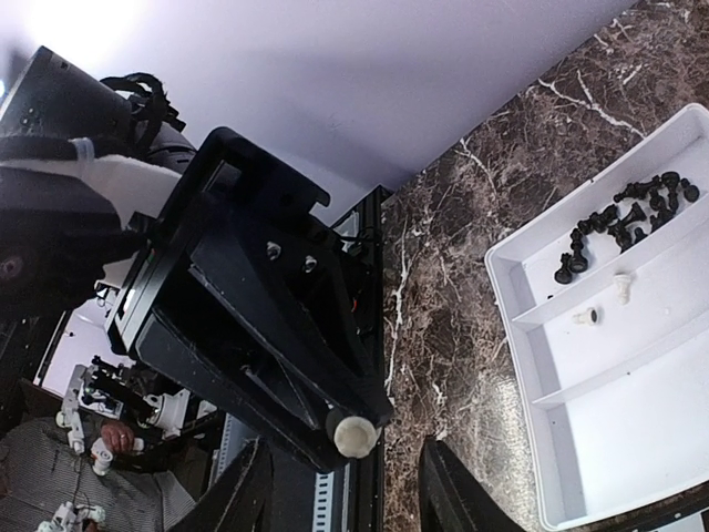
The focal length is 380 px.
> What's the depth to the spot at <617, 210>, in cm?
29.3
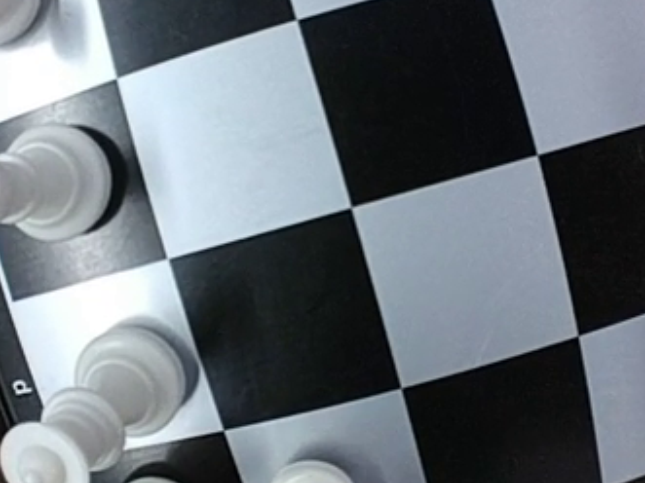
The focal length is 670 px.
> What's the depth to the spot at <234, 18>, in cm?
10.4
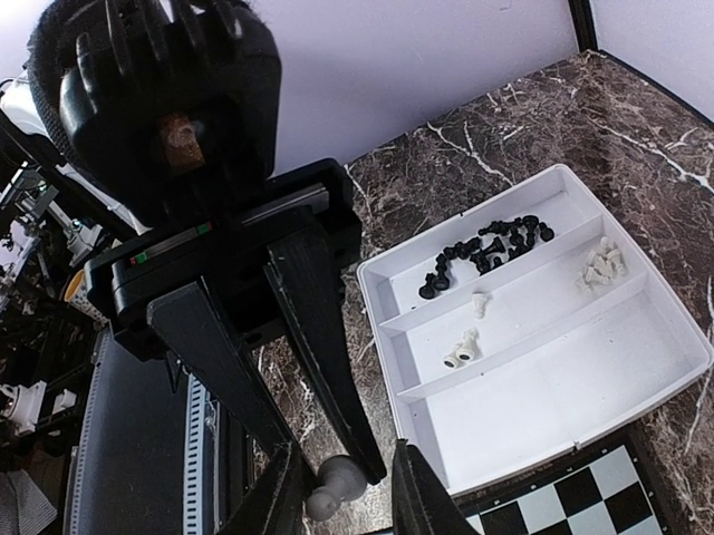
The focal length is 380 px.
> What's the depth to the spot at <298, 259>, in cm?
11.2
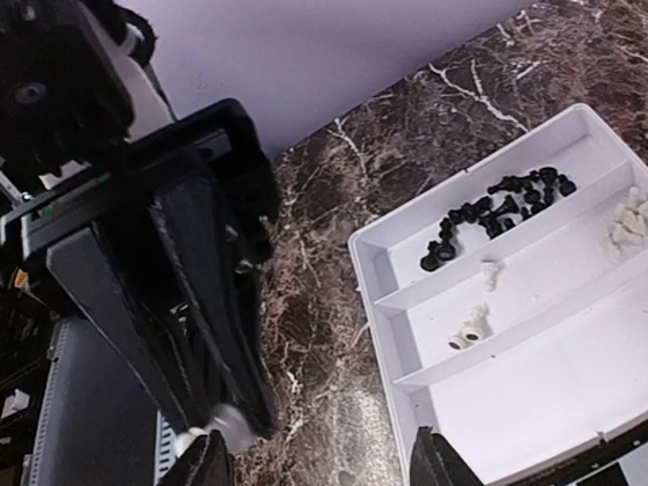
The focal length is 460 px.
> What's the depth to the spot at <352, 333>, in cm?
44.8
